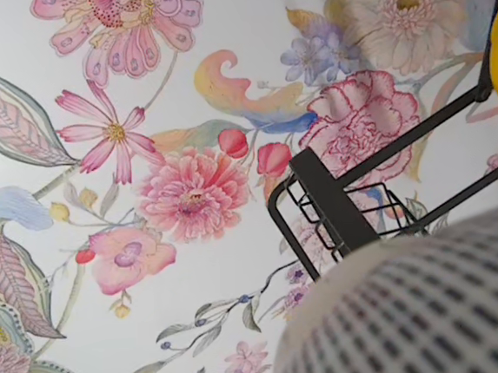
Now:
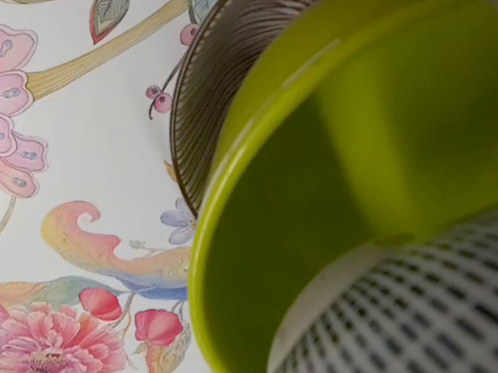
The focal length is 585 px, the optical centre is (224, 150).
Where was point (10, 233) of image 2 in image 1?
[172, 85]
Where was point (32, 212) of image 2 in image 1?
[189, 63]
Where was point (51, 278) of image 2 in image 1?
[199, 123]
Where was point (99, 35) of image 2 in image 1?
out of view
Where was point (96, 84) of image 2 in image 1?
out of view
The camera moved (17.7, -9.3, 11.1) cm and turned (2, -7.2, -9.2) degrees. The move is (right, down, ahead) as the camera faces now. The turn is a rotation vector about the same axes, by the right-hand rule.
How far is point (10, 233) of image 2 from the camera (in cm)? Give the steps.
In image 1: (172, 85)
Lens distortion: small, but non-square pixels can throw off triangulation
Depth by eye ≈ 41.1 cm
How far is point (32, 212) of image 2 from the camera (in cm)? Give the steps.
In image 1: (189, 63)
Lens distortion: small, but non-square pixels can throw off triangulation
Depth by eye ≈ 40.5 cm
